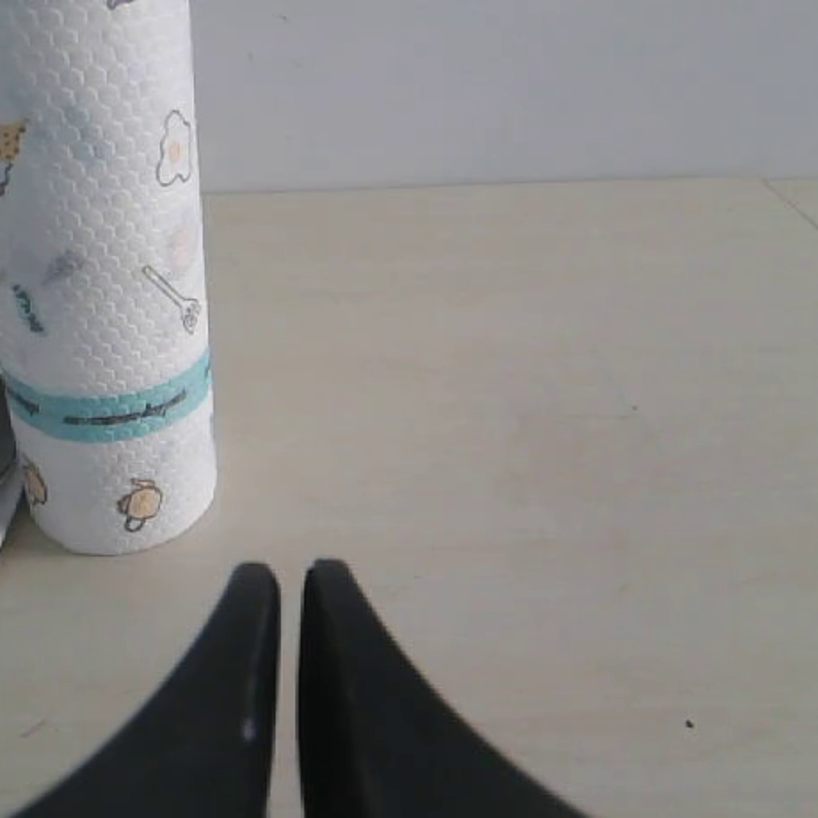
**Question:** How far is the paper towel roll seen at (64, 93) laterally from where the fingertips are (cm)? Roughly is fine.
**Answer:** Left: 7 cm

**Question:** How far does the arm still need to advance before the fingertips are even with the paper towel roll seen at (64, 93) (cm)? Roughly is fine.
**Answer:** Approx. 18 cm

